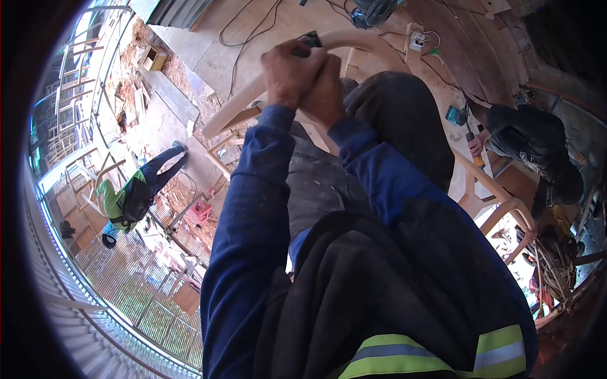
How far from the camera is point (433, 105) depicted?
0.894ft

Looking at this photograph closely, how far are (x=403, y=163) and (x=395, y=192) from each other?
0.054 m

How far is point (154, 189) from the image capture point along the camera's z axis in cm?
135.2

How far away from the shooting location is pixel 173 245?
163.7 cm

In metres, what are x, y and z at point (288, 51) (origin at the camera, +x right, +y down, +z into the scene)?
(-0.046, -0.206, 0.225)

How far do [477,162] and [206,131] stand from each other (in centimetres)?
126.6

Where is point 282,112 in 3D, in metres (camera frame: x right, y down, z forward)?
(-0.054, -0.116, 0.258)

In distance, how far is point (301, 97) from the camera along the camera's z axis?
0.285 m

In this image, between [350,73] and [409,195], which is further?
[350,73]

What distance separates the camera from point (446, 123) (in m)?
1.007

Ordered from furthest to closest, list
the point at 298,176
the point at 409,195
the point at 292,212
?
the point at 298,176 > the point at 292,212 > the point at 409,195

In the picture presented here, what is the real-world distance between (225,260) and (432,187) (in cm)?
32.3

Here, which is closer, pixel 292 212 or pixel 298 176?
pixel 292 212

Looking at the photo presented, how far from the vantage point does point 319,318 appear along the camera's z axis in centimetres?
15.4

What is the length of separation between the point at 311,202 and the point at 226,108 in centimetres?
34.1

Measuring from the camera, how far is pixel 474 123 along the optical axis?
96.9 centimetres

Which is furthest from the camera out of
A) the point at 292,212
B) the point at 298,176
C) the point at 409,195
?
the point at 298,176

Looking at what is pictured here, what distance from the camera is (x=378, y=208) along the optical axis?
12.53 inches

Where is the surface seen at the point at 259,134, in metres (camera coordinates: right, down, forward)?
(-0.082, -0.079, 0.246)

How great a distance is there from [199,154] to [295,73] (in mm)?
2348

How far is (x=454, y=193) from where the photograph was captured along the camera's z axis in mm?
1298

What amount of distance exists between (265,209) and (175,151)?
229.4 centimetres
